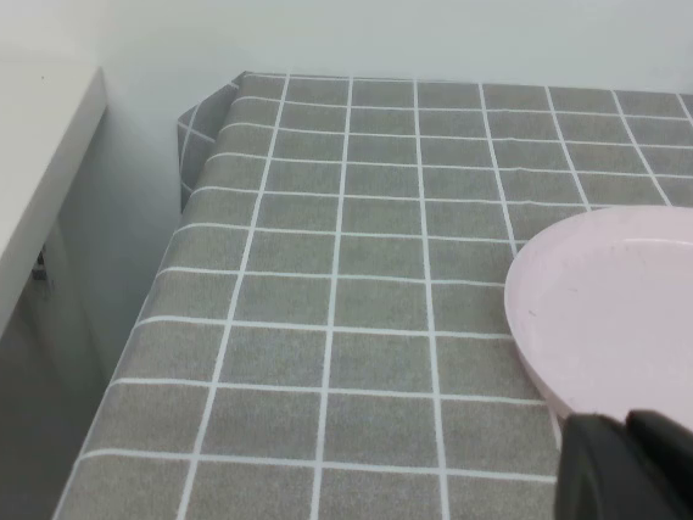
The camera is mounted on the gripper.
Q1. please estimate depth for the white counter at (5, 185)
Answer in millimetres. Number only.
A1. 445

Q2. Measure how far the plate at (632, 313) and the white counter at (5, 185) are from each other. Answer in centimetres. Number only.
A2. 36.2

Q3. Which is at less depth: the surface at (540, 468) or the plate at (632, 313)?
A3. surface at (540, 468)

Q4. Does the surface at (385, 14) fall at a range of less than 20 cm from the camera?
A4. no

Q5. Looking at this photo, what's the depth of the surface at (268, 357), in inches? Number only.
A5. 13.1

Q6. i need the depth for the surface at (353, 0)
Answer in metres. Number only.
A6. 0.526

